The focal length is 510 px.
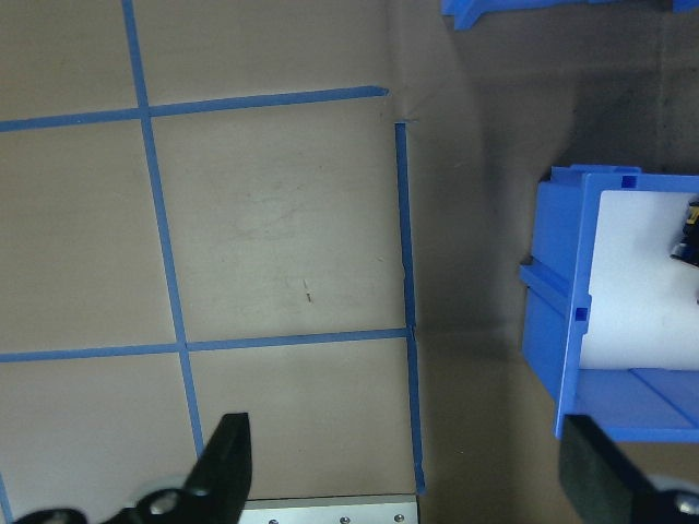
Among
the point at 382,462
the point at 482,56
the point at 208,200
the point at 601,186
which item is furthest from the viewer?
the point at 382,462

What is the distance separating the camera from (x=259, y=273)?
20.08 inches

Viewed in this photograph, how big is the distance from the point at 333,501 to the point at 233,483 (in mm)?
488

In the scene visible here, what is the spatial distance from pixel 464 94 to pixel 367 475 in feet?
1.34

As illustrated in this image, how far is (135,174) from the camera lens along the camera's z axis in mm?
492

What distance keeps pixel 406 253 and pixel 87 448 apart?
16.40 inches

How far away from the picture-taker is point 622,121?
1.519ft

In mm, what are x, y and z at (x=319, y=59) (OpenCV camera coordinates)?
(-32, -186, 462)

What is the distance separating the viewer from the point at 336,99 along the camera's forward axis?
46.9 centimetres

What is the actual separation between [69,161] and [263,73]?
210 millimetres

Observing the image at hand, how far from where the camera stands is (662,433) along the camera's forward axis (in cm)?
38.2

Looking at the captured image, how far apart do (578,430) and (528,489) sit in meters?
0.49

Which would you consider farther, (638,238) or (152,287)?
(152,287)

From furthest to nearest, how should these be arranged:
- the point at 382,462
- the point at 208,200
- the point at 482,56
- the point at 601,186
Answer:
the point at 382,462
the point at 208,200
the point at 482,56
the point at 601,186

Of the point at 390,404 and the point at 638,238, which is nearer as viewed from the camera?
the point at 638,238

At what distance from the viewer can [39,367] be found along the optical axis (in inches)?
21.40

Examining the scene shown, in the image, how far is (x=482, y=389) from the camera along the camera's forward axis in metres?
0.53

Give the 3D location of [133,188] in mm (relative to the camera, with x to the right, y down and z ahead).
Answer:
(-216, -73, 495)

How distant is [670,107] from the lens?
1.504 feet

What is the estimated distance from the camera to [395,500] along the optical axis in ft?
1.83

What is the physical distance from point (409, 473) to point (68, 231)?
43.8cm

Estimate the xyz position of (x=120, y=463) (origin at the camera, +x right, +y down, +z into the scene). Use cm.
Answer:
(-26.2, 22.6, 56.7)

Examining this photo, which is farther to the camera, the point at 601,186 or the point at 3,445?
the point at 3,445
